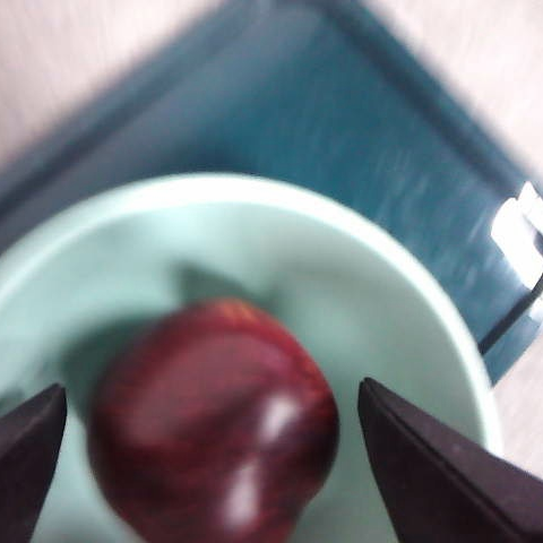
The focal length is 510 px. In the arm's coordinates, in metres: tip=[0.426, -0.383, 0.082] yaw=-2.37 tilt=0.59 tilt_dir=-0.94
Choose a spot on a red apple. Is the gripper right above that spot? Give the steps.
Red apple: pixel (214, 423)
Going straight down, the gripper lands at: (218, 395)
Gap right in the picture ≈ -0.002 m
Gap up in the picture ≈ -0.005 m
Picture right, in the arm's axes = (cos(yaw), sin(yaw)) = (cos(-2.37), sin(-2.37)) = (-0.717, -0.697)
Picture up, in the arm's axes = (-sin(yaw), cos(yaw)) = (0.697, -0.717)
Move = gap right * picture right + gap up * picture up = -0.002 * (-0.717, -0.697) + (-0.005) * (0.697, -0.717) = (-0.002, 0.005) m
Target = tip + move = (0.426, -0.383) + (-0.002, 0.005) = (0.424, -0.378) m
Distance to move = sqrt((-0.002)^2 + 0.005^2) = 0.005 m
Lined up (within 0.02 m)? 0.005 < 0.02, so yes
